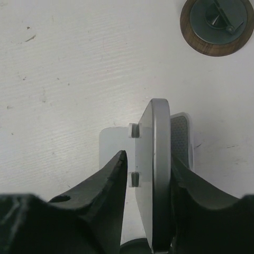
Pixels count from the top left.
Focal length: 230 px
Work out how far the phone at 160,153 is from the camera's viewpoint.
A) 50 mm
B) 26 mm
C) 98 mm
C)

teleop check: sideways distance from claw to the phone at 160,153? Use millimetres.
right: 7 mm

